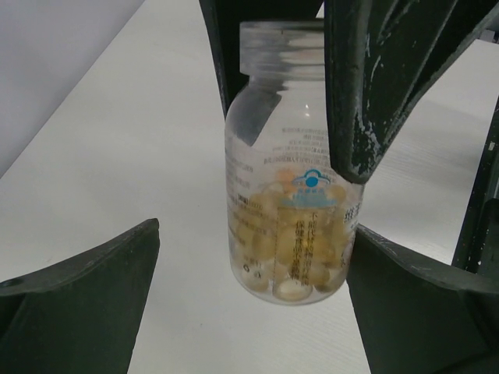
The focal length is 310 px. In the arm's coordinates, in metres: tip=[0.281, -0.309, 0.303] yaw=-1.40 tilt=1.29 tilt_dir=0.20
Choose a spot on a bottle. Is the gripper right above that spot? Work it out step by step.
Bottle: pixel (293, 209)
Going straight down, the gripper lands at: (248, 225)
Error right in the image ≈ 0.021 m
Error up in the image ≈ -0.011 m, ignoring height (the point only appears above the landing spot because of the viewpoint)
Image right, in the arm's axes = (cos(yaw), sin(yaw)) = (cos(-1.40), sin(-1.40)) = (0.170, -0.985)
Image up, in the arm's axes = (-sin(yaw), cos(yaw)) = (0.985, 0.170)
Move = error right × image right + error up × image up = 0.021 × (0.170, -0.985) + (-0.011) × (0.985, 0.170) = (-0.007, -0.023) m
Target = tip + move = (0.281, -0.309) + (-0.007, -0.023) = (0.274, -0.332) m
Length of the move = √((-0.007)² + (-0.023)²) = 0.024 m
Lined up (within 0.02 m)? 0.024 ≥ 0.02, so no
